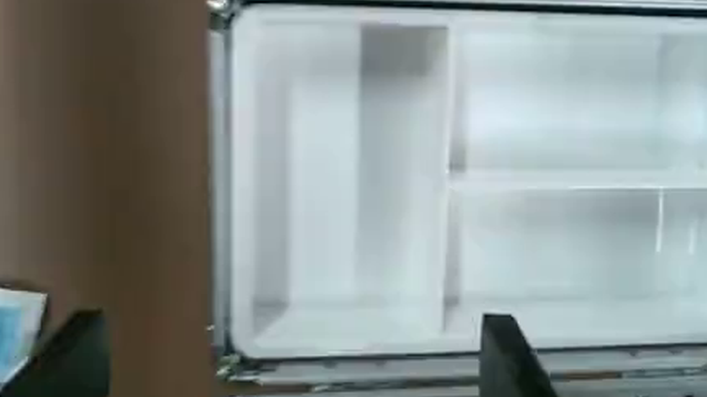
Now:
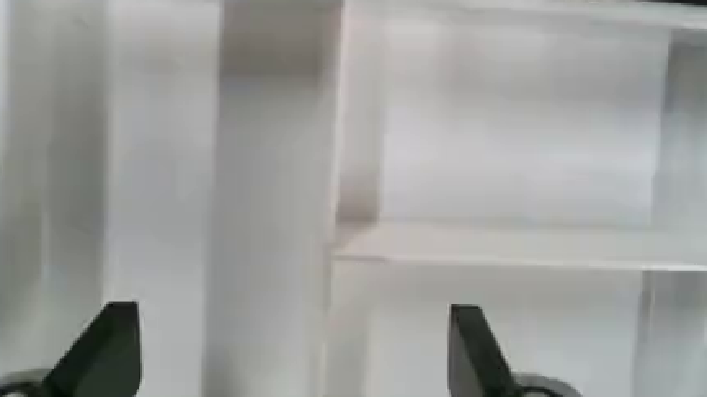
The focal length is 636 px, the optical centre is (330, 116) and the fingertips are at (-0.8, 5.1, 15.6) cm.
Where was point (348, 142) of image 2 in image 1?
[454, 119]
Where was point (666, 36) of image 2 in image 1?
[657, 37]
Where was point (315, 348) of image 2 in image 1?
[432, 254]
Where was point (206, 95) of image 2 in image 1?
[356, 90]
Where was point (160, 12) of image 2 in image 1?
[327, 39]
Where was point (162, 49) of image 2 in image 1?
[325, 59]
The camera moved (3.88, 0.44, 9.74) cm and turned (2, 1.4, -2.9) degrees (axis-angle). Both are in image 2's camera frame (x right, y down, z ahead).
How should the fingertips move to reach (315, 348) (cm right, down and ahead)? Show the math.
Same point in image 1: (432, 254)
Lens distortion: small
Without the rotation = (432, 254) rotated by (-2, -1.4, 2.9) degrees = (409, 282)
Disparity in x = 409 - 315 = 94 px
Pixels from centre = 409 - 330 = 79 px
Depth = (focal length * move right - pixels from centre * move ahead) / disparity = (636 * 3.88 - 79 * 9.74) / 94 = (2467.68 - 769.46) / 94 = 1698.22 / 94 = 18.1 cm
Right of the camera = (x - centre x) * depth / focal length = (315 - 330) * 18.1 / 636 = -0.4 cm
Down from the camera = (y - centre y) * depth / focal length = (348 - 116) * 18.1 / 636 = 6.6 cm
From the fingertips = (right, down, depth) - fingertips = (-0.4, 6.6, 18.1) - (-0.8, 5.1, 15.6) = (0.4, 1.5, 2.5) cm
Between the fingers? no
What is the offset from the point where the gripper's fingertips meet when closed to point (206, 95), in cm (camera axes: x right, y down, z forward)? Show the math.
Same point in image 1: (356, 90)
Lens distortion: small
Without the rotation = (356, 90) rotated by (-2, -1.4, 2.9) degrees = (341, 113)
Disparity in x = 341 - 206 = 135 px
Pixels from centre = 341 - 330 = 11 px
Depth = (focal length * move right - pixels from centre * move ahead) / disparity = (636 * 3.88 - 11 * 9.74) / 135 = (2467.68 - 107.14) / 135 = 2360.54 / 135 = 17.5 cm
Right of the camera = (x - centre x) * depth / focal length = (206 - 330) * 17.5 / 636 = -3.4 cm
Down from the camera = (y - centre y) * depth / focal length = (95 - 116) * 17.5 / 636 = -0.6 cm
From the fingertips = (right, down, depth) - fingertips = (-3.4, -0.6, 17.5) - (-0.8, 5.1, 15.6) = (-2.6, -5.7, 1.9) cm
Between the fingers? no
